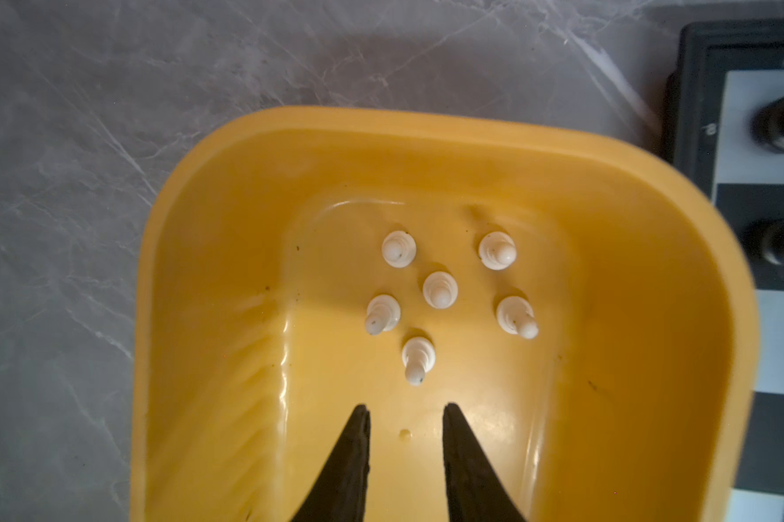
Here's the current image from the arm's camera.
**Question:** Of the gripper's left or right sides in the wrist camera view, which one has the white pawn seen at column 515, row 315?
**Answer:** right

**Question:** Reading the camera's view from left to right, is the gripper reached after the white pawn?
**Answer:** no

